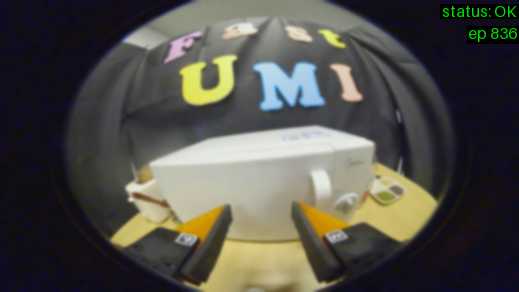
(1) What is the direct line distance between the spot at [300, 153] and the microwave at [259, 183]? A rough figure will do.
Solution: About 75 millimetres
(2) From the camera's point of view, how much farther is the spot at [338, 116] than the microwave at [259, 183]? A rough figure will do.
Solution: About 455 millimetres
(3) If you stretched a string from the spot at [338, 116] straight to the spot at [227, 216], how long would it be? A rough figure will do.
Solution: About 774 millimetres
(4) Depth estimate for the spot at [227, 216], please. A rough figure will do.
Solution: About 126 millimetres
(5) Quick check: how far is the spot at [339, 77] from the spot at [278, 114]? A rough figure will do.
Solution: About 526 millimetres
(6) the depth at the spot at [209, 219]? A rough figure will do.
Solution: About 103 millimetres
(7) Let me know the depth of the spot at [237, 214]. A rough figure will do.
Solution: About 210 millimetres
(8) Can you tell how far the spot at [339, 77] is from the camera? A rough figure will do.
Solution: About 593 millimetres
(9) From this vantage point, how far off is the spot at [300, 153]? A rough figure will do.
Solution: About 165 millimetres
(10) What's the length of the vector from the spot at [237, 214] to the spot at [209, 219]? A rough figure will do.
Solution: About 123 millimetres
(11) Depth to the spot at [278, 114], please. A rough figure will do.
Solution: About 629 millimetres
